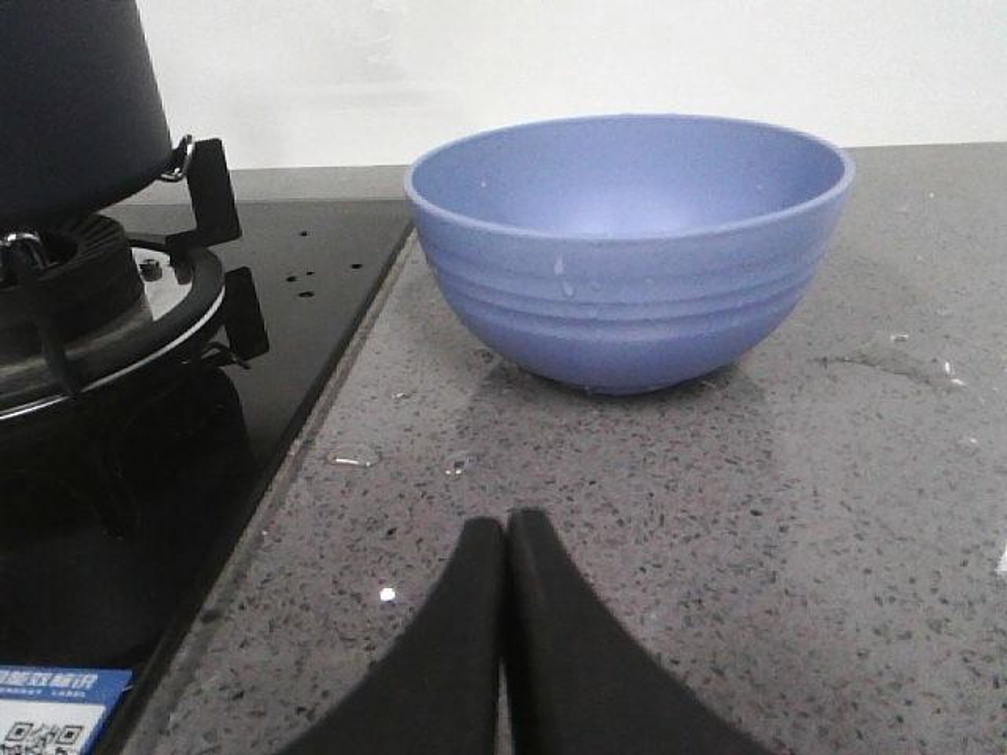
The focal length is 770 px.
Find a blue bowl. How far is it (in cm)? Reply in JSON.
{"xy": [631, 250], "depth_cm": 20.2}
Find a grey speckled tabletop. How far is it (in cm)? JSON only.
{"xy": [756, 535], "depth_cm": 20.8}
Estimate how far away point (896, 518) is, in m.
0.212
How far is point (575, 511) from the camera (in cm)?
22.0
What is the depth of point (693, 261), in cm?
20.6
